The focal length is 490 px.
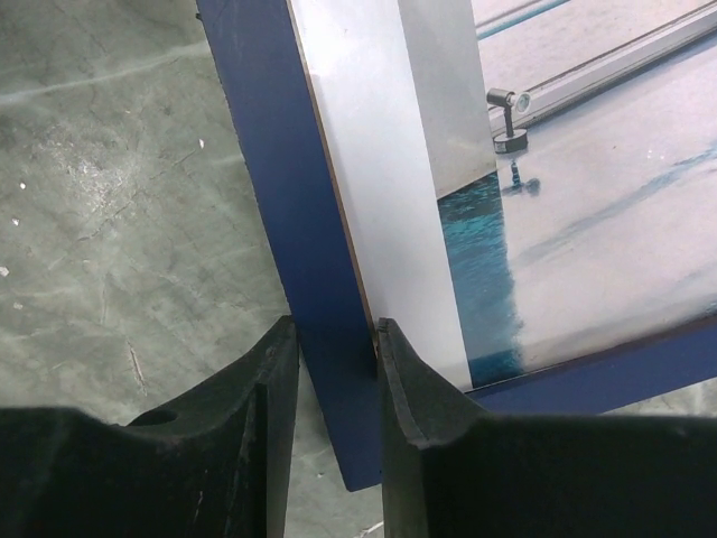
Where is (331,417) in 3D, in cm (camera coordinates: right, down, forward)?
(-0.8, 4.6, 14.9)

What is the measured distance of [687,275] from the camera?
0.16 meters

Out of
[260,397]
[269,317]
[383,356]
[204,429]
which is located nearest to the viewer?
[204,429]

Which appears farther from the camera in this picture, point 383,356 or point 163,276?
point 163,276

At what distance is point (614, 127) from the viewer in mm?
144

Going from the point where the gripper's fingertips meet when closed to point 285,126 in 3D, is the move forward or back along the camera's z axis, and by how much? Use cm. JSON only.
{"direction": "back", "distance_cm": 2.5}

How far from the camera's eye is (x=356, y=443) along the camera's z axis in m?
0.15

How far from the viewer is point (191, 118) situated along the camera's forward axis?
13.5 cm

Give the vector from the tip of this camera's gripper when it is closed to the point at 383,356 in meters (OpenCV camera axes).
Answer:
(0.012, 0.002, -0.039)

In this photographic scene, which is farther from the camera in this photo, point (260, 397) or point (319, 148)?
point (319, 148)

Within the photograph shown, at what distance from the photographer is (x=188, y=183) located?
0.458 ft

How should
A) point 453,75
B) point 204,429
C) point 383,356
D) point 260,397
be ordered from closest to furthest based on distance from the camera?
1. point 204,429
2. point 260,397
3. point 383,356
4. point 453,75

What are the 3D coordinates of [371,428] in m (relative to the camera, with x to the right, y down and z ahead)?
(0.004, 0.050, 0.152)

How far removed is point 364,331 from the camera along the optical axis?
0.469ft

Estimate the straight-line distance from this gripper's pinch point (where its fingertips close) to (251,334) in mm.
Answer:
29

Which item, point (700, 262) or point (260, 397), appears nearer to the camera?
point (260, 397)

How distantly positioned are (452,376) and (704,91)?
11.6 cm

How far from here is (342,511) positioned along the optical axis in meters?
0.18

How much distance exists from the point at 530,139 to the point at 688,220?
0.207 ft

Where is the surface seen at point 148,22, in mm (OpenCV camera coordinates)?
(-55, -65, 126)

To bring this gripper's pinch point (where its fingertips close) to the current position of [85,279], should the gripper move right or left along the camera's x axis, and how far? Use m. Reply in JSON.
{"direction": "left", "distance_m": 0.075}

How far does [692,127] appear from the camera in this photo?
147 millimetres

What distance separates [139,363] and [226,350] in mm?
27

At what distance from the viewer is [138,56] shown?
0.421 ft

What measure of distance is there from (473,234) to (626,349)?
0.07m

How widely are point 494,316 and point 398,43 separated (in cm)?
8.7

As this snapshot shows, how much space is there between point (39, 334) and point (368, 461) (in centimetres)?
10.8
